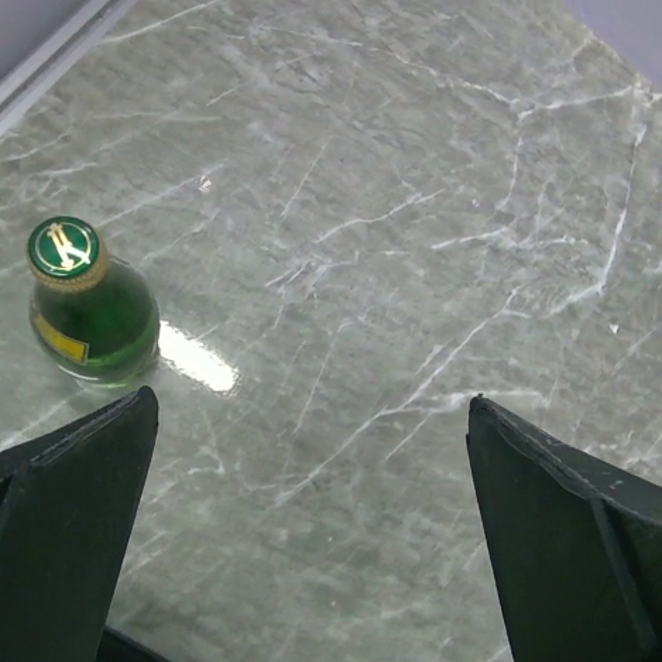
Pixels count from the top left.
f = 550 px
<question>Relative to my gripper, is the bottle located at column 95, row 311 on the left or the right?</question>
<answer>left</answer>
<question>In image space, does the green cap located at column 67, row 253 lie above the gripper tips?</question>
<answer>yes</answer>
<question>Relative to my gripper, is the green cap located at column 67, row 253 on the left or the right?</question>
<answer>left</answer>
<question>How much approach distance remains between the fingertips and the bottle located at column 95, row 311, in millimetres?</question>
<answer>89</answer>
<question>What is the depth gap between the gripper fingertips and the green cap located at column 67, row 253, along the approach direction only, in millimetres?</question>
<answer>74</answer>
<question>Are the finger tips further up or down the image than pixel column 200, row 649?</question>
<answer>up</answer>
